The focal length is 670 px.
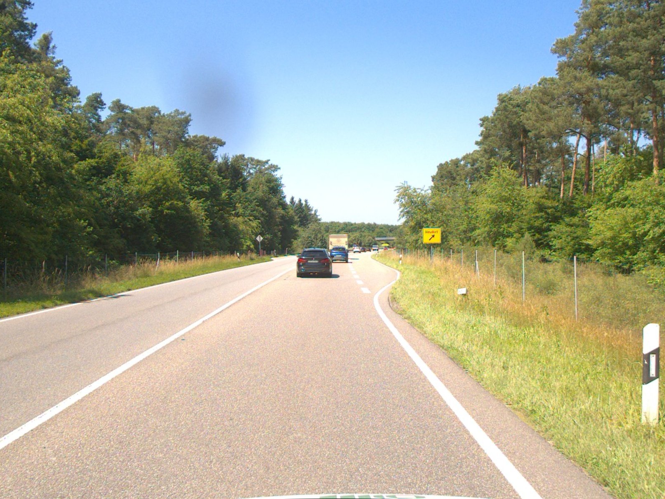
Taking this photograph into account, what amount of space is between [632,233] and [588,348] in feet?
95.9

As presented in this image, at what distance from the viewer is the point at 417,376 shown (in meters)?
8.14

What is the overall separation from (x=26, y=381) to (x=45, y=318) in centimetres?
712

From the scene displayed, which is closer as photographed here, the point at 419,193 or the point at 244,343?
the point at 244,343

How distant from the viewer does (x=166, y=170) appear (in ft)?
202

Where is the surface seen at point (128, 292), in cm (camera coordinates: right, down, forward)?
(-676, 137, 2231)

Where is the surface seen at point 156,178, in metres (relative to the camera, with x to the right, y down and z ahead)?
(-14.61, -5.61, 55.65)

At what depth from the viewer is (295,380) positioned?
7.77 meters

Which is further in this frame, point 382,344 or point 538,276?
point 538,276

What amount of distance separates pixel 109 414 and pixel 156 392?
0.98m

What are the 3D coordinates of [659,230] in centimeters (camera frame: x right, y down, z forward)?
(1646, -92, 3362)

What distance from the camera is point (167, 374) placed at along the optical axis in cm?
814

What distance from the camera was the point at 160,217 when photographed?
187 feet

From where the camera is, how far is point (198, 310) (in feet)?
53.3

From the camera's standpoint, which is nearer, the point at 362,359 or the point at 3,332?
the point at 362,359

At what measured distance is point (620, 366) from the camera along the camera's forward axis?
8983mm

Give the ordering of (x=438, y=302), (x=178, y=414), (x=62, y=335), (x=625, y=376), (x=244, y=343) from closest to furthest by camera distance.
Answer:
1. (x=178, y=414)
2. (x=625, y=376)
3. (x=244, y=343)
4. (x=62, y=335)
5. (x=438, y=302)

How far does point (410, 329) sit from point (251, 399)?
21.2 ft

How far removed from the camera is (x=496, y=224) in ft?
232

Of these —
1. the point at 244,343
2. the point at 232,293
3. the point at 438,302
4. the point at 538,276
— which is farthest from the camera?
the point at 538,276

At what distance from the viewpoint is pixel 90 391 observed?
23.3 feet

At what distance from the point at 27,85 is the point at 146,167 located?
109 ft

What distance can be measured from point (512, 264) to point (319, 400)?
2497 cm
